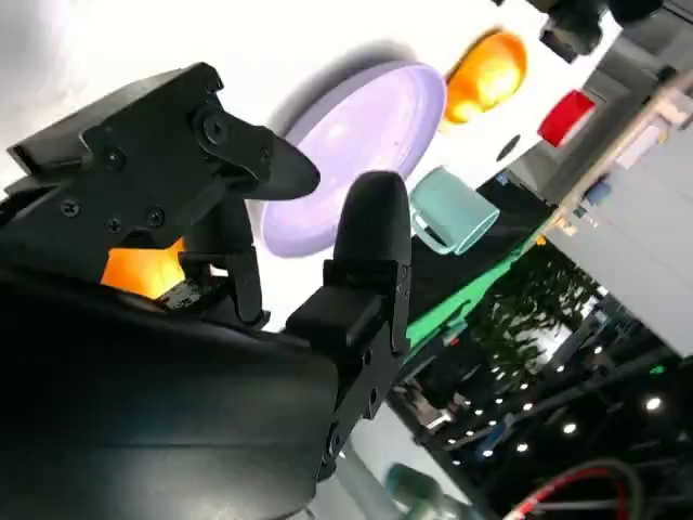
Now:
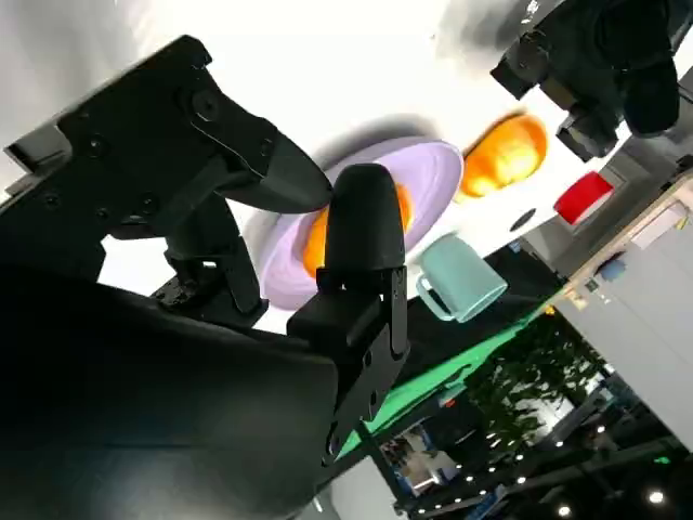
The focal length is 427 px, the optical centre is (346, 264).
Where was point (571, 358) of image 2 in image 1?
[565, 285]
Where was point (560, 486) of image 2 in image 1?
[564, 407]
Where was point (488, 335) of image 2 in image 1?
[485, 269]
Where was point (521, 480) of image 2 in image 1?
[527, 407]
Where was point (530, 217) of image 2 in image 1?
[514, 144]
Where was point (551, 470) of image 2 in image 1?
[554, 394]
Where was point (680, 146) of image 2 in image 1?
[658, 58]
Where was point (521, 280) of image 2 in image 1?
[511, 212]
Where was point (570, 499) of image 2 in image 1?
[574, 418]
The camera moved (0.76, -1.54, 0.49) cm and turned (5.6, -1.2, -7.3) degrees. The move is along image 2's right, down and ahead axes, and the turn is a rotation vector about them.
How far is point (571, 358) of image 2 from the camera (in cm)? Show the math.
In image 1: (565, 285)
Lens distortion: small
Without the rotation = (565, 285) rotated by (-5.6, 1.2, 7.3) degrees = (572, 357)
Shift in x = 572 - 571 = 1 px, too small to triangulate
Depth by eye ≈ 411.2 cm
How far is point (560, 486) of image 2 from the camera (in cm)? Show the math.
In image 1: (564, 407)
Lens distortion: small
Without the rotation = (564, 407) rotated by (-5.6, 1.2, 7.3) degrees = (561, 486)
Shift in x = 561 - 560 = 1 px, too small to triangulate
Depth by eye ≈ 443.7 cm
